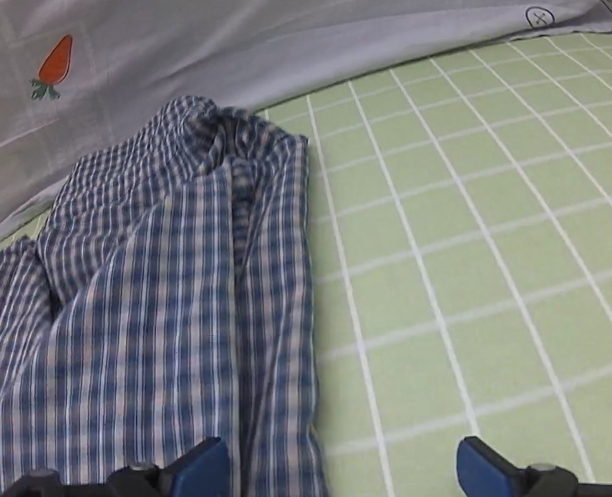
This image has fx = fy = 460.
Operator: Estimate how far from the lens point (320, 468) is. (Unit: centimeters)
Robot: Around 16.8 centimeters.
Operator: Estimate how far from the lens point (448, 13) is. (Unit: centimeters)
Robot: Around 38.2 centimeters.
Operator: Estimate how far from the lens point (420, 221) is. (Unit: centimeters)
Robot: Around 24.8 centimeters.
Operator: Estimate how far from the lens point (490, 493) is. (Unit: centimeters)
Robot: Around 9.4 centimeters.
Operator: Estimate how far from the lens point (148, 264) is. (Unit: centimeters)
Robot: Around 23.2 centimeters.
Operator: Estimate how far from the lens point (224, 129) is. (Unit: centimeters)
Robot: Around 32.1 centimeters.
